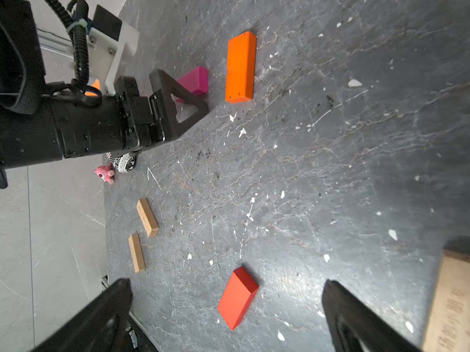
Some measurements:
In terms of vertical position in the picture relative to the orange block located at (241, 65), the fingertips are further down.
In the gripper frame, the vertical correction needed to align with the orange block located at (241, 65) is 93 mm up.
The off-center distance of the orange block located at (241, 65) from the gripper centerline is 10 mm right.
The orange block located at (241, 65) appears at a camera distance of 207 mm.
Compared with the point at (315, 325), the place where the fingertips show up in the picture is higher.
